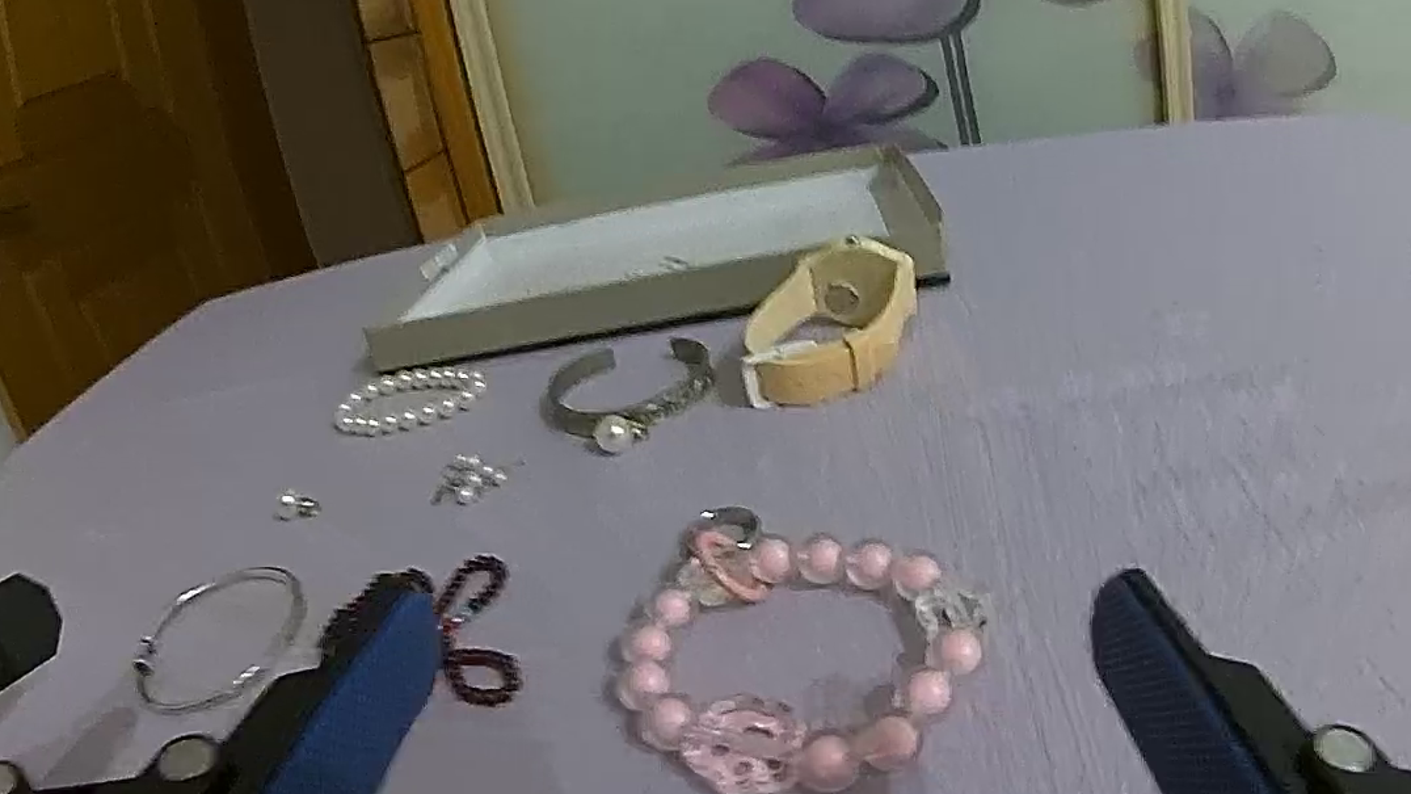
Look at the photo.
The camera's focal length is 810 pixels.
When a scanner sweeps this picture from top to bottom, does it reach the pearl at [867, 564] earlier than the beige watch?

no

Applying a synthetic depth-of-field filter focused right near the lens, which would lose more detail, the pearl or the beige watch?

the beige watch

